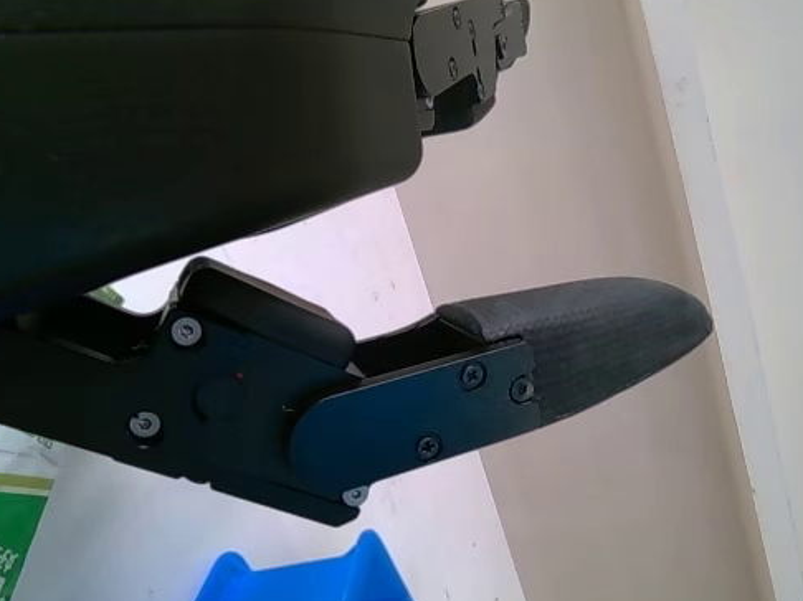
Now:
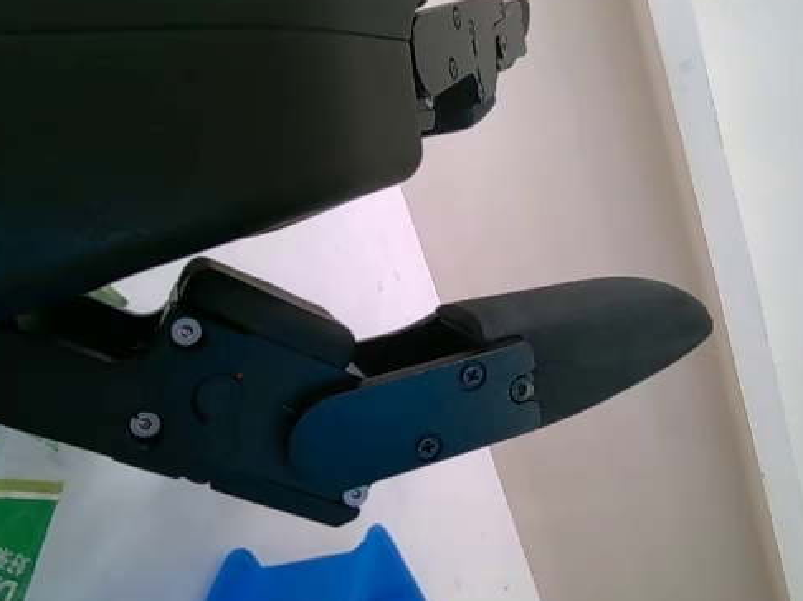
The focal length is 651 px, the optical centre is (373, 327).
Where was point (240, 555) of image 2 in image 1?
[230, 559]
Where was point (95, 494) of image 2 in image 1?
[85, 493]
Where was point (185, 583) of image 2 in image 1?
[175, 585]
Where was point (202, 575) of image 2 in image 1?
[191, 578]
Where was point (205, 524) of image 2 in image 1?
[196, 526]
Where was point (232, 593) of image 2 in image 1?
[221, 596]
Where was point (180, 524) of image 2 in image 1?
[171, 525]
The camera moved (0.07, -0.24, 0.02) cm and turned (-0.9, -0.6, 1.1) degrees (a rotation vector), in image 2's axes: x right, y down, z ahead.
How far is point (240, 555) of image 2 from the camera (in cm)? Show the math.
Match in image 1: (230, 559)
Lens distortion: small
With the camera's turn undone = (230, 559) rotated by (0.9, 0.6, -1.1) degrees = (242, 550)
Shift in y = 550 − 555 = -5 px, too small to triangulate
Estimated depth ≈ 24.7 cm
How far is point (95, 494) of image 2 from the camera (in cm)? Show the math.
Match in image 1: (85, 493)
Lens distortion: small
With the camera's turn undone = (85, 493) rotated by (0.9, 0.6, -1.1) degrees = (97, 487)
Shift in y = 487 − 494 = -7 px, too small to triangulate
Estimated depth ≈ 20.0 cm
